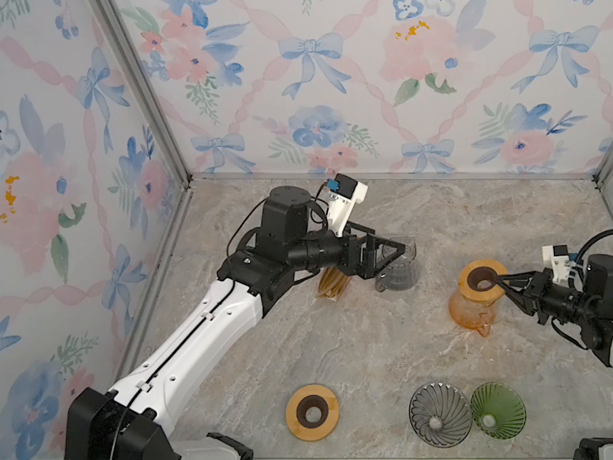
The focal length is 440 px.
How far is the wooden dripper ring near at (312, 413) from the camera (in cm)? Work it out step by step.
Edges: (285, 413), (340, 413)
Actual span ≈ 10.3 cm
Apparent span = 340 − 285 = 55 px
Depth = focal length × actual span / apparent span = 440 × 10.3 / 55 = 82.4 cm
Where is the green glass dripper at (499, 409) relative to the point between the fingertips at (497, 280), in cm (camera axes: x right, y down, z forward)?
-0.7, 23.9, -3.0
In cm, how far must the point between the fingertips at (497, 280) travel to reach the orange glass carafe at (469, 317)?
15.5
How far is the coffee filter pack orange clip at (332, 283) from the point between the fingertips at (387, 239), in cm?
27.6
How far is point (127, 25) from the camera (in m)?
0.943
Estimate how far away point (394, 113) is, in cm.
113.5
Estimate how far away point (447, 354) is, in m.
0.918
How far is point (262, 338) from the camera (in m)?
0.938
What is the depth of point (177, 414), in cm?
44.3
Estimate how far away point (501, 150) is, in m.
1.231
